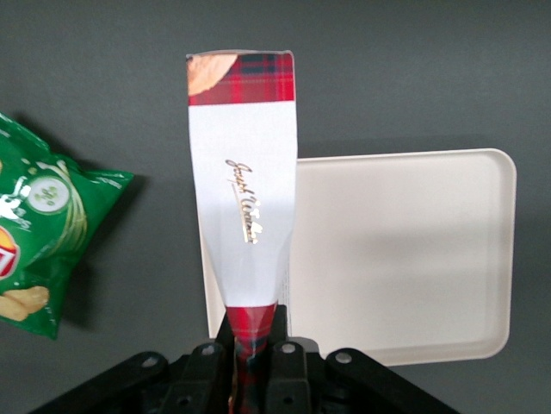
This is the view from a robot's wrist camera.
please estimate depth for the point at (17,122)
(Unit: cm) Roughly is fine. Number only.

37

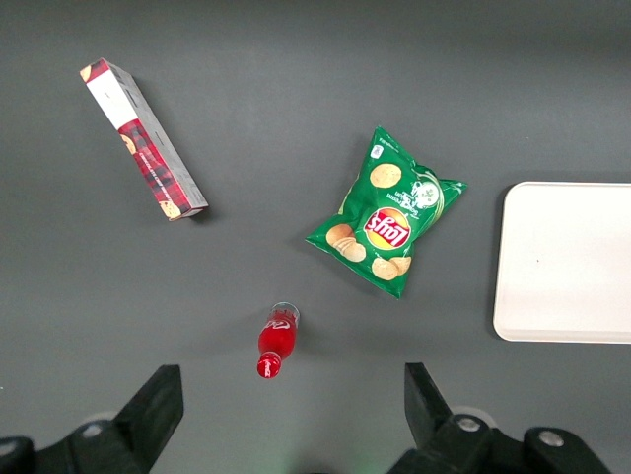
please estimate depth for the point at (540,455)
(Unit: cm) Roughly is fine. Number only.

9

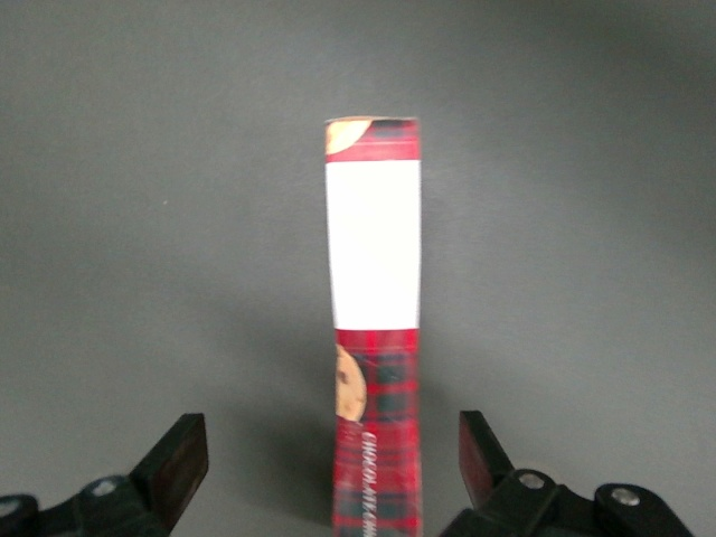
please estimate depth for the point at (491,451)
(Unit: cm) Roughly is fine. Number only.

12

